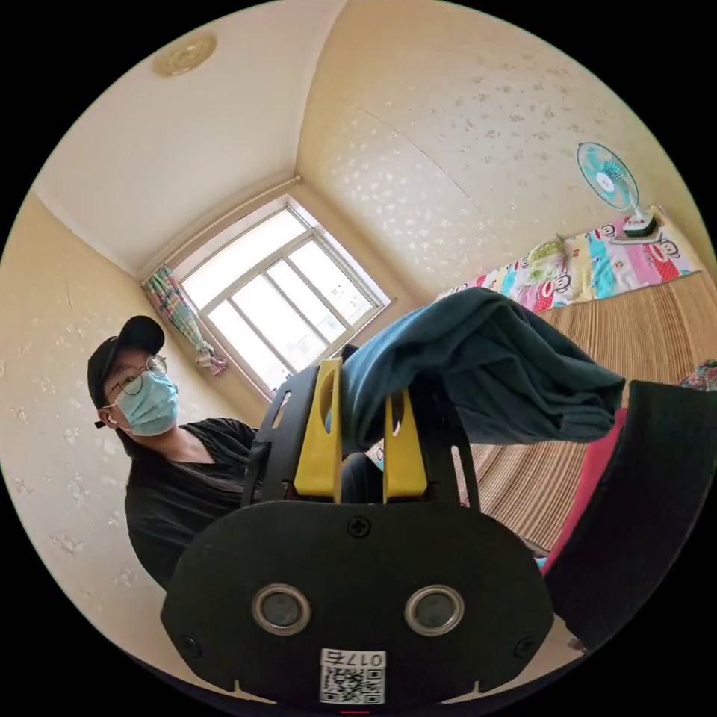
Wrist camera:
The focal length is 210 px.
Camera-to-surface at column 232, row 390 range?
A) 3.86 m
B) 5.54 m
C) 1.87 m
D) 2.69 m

C)

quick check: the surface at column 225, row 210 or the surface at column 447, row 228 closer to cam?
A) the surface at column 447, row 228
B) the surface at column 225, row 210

A)

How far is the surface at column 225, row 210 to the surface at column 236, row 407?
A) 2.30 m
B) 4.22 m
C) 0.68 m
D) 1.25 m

A)

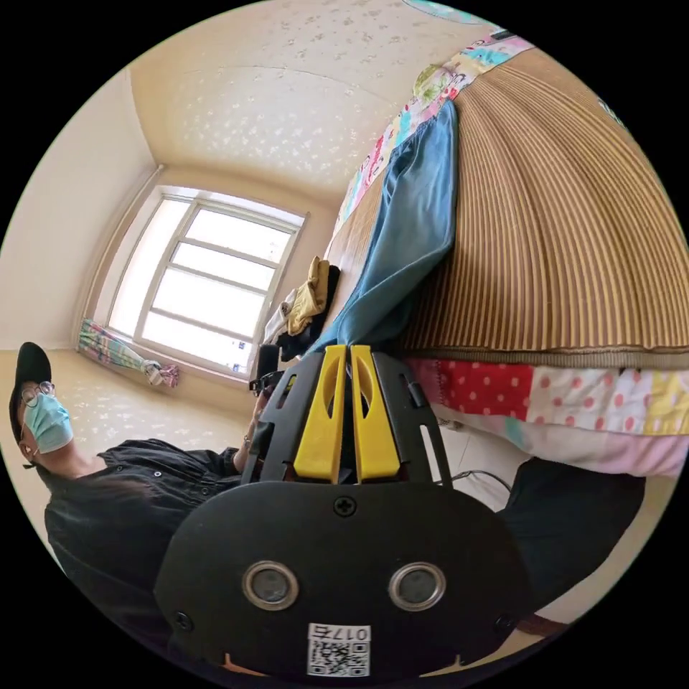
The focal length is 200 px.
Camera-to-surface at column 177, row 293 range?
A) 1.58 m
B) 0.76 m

A)

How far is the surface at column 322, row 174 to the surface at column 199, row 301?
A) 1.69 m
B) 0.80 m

A)

